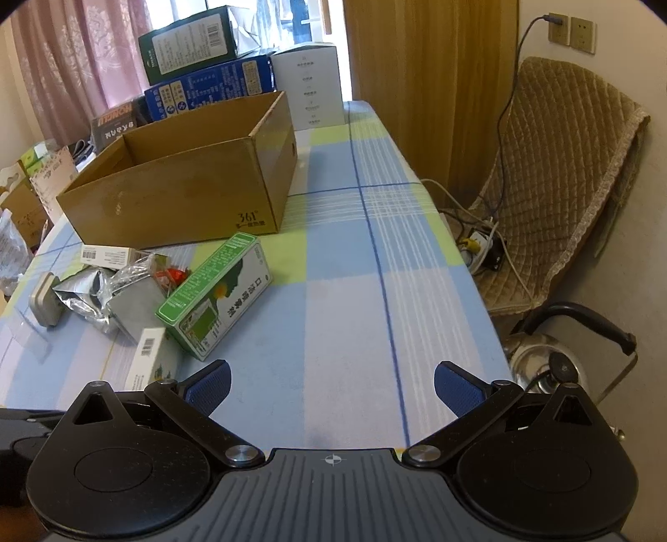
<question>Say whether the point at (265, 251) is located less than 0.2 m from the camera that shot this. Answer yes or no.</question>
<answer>No</answer>
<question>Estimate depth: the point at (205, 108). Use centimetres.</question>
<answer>Around 42.5 cm</answer>
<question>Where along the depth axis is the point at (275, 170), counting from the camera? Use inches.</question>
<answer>Around 14.3 in</answer>
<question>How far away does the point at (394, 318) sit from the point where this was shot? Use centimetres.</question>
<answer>Around 27.1 cm</answer>
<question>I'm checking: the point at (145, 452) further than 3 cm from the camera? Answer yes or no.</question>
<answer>Yes</answer>
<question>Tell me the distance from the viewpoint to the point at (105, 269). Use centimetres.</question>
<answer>Around 29.8 cm</answer>
